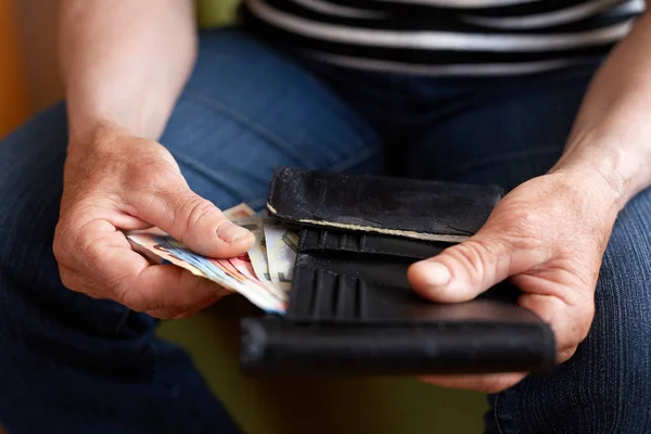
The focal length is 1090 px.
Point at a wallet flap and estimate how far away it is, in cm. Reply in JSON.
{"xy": [382, 204], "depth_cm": 62.5}
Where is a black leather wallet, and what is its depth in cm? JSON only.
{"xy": [377, 286], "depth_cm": 56.0}
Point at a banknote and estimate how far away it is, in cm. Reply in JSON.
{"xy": [212, 266], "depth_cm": 58.0}
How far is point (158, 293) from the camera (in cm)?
59.6
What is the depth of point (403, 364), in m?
0.510
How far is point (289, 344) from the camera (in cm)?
50.7
